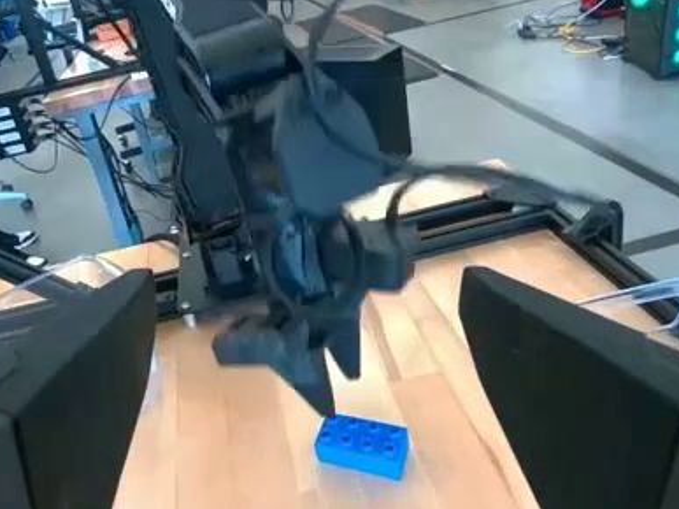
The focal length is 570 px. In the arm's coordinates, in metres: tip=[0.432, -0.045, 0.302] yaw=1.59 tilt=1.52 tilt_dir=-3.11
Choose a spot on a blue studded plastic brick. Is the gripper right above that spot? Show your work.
Blue studded plastic brick: at (362, 444)
Spot straight below the gripper: below the picture
Gap right in the picture ≈ 0.003 m
Gap up in the picture ≈ 0.219 m
Picture right, in the arm's axes = (cos(yaw), sin(yaw)) = (cos(1.59), sin(1.59)) = (-0.019, 1.000)
Picture up, in the arm's axes = (-sin(yaw), cos(yaw)) = (-1.000, -0.019)
Move = gap right * picture right + gap up * picture up = 0.003 * (-0.019, 1.000) + 0.219 * (-1.000, -0.019) = (-0.219, -0.001) m
Target = tip + move = (0.432, -0.045) + (-0.219, -0.001) = (0.213, -0.046) m
Distance to move = sqrt((-0.219)^2 + (-0.001)^2) = 0.219 m
Lined up (within 0.02 m)? 0.219 >= 0.02, so no
